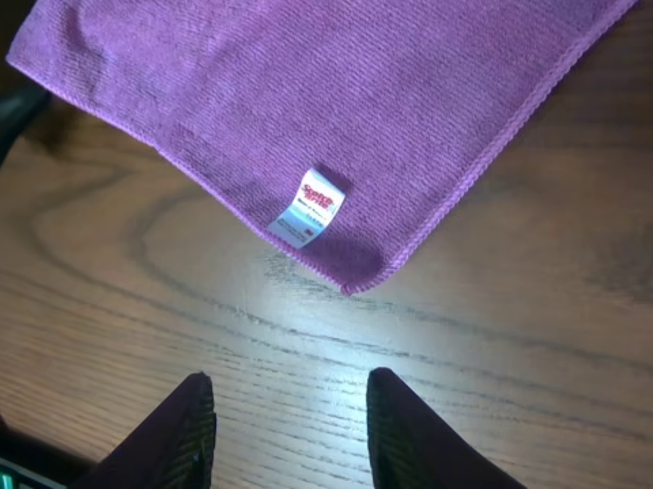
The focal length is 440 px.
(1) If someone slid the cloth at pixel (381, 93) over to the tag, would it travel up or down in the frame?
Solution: Down
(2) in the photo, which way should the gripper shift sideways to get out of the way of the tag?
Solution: Left
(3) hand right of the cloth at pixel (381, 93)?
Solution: No
